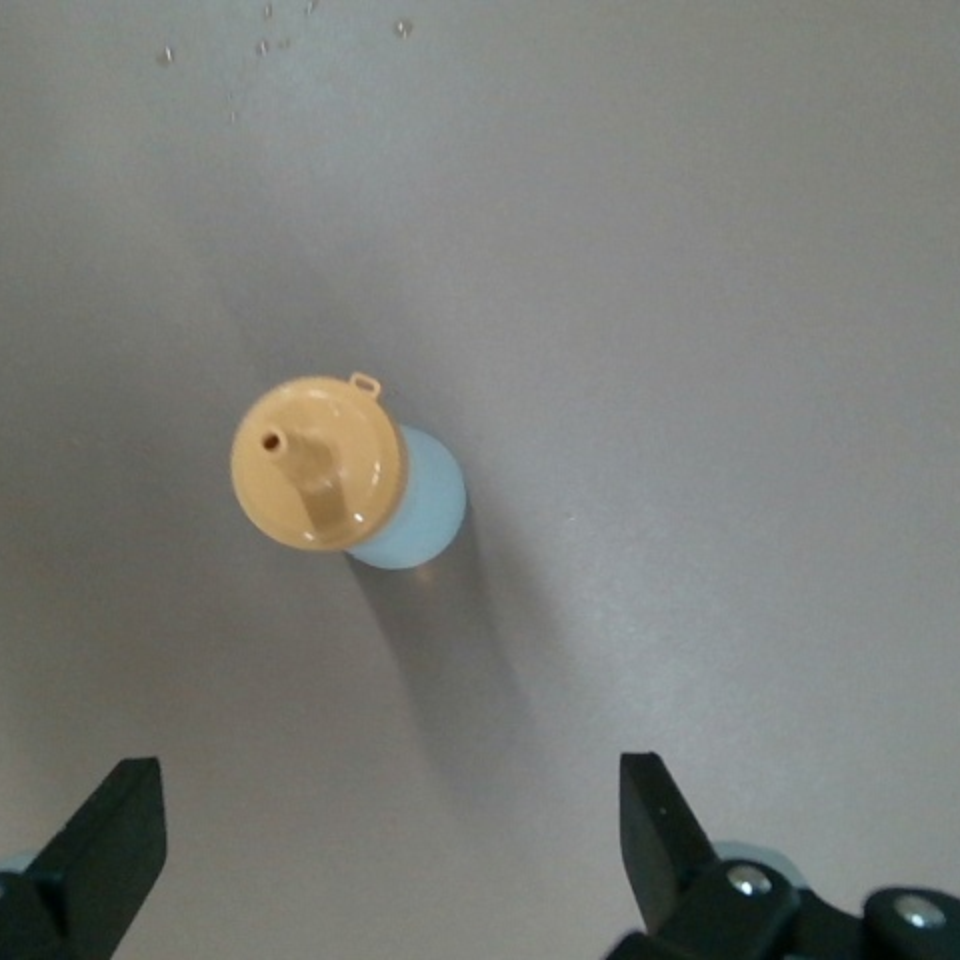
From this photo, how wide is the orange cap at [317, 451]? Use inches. 2.1 inches
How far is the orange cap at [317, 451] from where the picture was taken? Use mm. 230 millimetres
